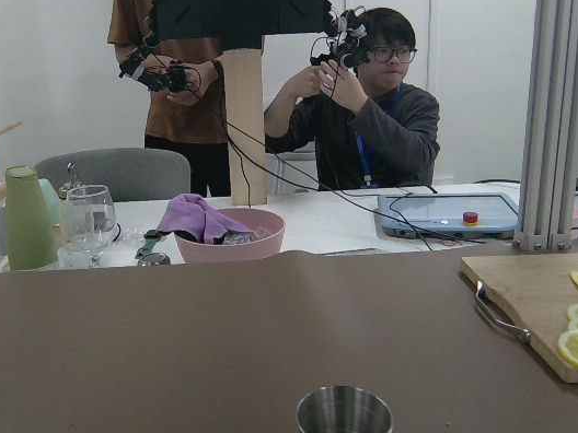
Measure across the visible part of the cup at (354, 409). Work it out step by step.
Real size ≈ 7.0 cm
Opposite edges: (297, 409), (389, 409)
Size in pixels = 389 - 297 = 92 px
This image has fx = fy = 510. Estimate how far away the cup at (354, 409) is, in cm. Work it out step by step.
Depth = focal length × real size / size in pixels = 510 × 7.0 / 92 = 38.8 cm
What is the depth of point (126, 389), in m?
0.460
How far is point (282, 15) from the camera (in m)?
1.221
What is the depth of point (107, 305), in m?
0.615
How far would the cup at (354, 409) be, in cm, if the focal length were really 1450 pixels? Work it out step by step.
Depth = focal length × real size / size in pixels = 1450 × 7.0 / 92 = 110.3 cm
